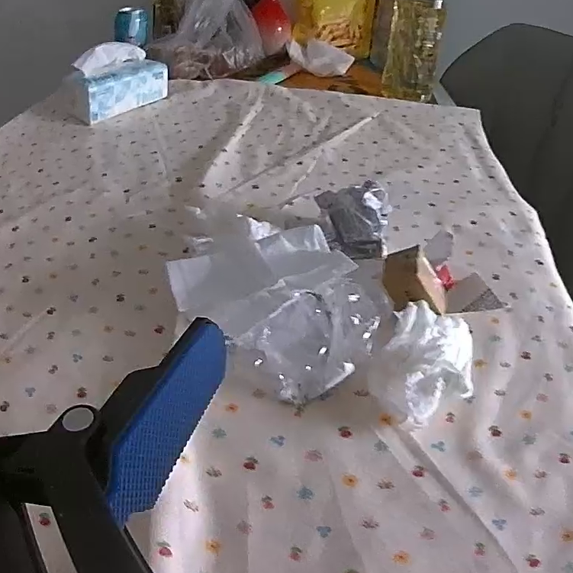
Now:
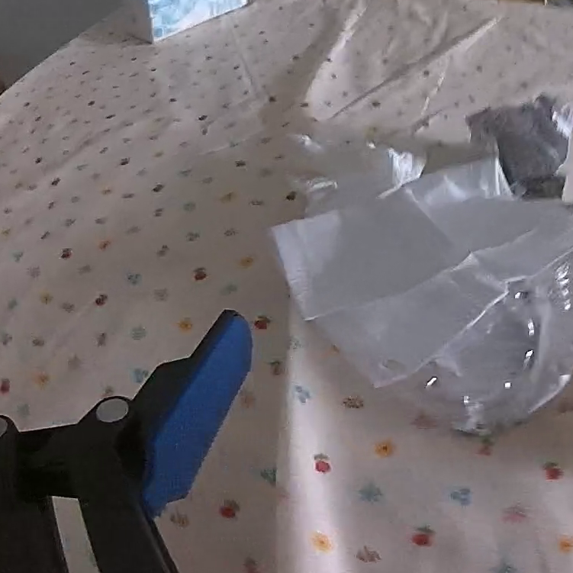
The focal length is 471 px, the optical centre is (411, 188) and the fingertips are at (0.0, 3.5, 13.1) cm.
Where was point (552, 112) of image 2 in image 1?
[366, 192]
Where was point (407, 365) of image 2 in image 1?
[236, 342]
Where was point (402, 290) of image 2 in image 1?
[238, 298]
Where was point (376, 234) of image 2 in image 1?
[230, 269]
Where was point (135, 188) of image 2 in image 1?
[76, 238]
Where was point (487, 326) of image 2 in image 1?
[298, 328]
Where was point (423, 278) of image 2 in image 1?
[252, 292]
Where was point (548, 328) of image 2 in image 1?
[337, 333]
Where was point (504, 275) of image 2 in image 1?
[296, 289]
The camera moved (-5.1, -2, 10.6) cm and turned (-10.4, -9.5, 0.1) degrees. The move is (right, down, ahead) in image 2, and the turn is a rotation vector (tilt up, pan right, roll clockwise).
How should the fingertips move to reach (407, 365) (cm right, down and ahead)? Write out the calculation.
In image 1: (236, 342)
Lens distortion: too large to triangulate
Estimated depth ~ 13.8 cm
Right of the camera ~ -0.1 cm
Down from the camera ~ 5.5 cm
From the fingertips = (right, down, depth) - fingertips = (-0.1, 5.5, 13.8) - (0.0, 3.5, 13.1) = (-0.1, 2.0, 0.7) cm
Would closing now pinch that exact spot? no
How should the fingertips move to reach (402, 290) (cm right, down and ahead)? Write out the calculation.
In image 1: (238, 298)
Lens distortion: too large to triangulate
Estimated depth ~ 16.3 cm
Right of the camera = (x - centre x) * depth / focal length = (402 - 411) * 16.3 / 471 = -0.3 cm
Down from the camera = (y - centre y) * depth / focal length = (290 - 188) * 16.3 / 471 = 3.5 cm
From the fingertips = (right, down, depth) - fingertips = (-0.3, 3.5, 16.3) - (0.0, 3.5, 13.1) = (-0.3, 0.0, 3.2) cm
Would closing now pinch that exact spot? no
